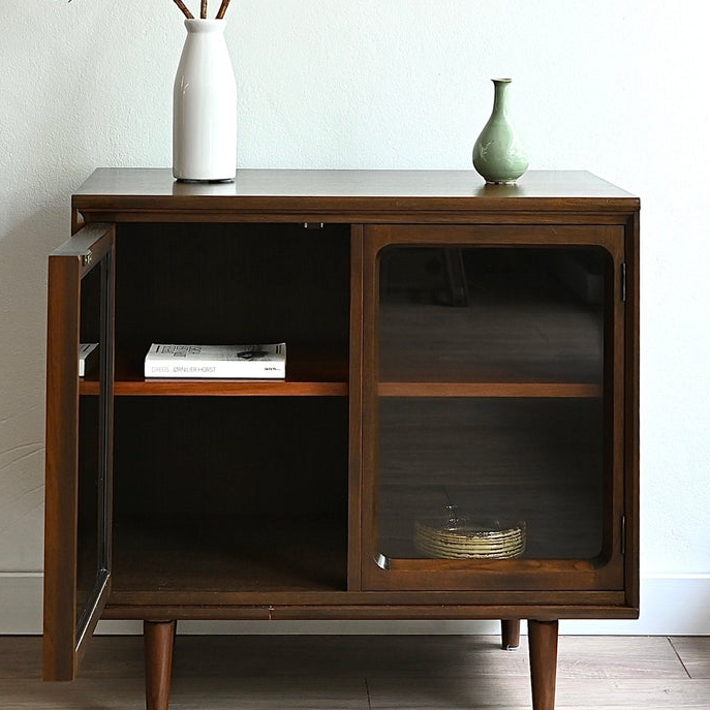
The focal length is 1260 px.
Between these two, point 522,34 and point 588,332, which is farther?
point 522,34

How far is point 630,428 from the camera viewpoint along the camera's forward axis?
5.54 feet

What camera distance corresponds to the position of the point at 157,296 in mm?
1938

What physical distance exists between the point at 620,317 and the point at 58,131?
0.94m

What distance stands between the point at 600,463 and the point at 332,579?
0.40m

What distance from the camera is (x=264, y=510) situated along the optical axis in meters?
2.03

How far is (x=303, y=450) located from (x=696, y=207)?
75 cm

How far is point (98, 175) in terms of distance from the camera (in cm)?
188

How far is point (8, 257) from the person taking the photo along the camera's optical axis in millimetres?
2045

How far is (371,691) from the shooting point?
191 cm

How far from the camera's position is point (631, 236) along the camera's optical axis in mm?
1659

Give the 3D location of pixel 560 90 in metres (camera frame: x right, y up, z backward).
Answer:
(0.33, 0.43, -2.03)

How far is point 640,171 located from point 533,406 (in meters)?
0.55

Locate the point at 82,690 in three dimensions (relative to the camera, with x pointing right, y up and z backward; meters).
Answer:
(-0.41, -0.50, -1.89)

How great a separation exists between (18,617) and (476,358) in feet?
3.08

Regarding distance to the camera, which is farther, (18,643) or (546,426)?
(18,643)

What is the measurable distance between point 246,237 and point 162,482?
416 millimetres

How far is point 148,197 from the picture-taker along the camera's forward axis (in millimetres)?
1622

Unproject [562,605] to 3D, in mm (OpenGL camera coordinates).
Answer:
(284, -342, -1731)

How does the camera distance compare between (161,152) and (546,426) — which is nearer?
(546,426)

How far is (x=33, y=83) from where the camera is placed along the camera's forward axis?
199 centimetres
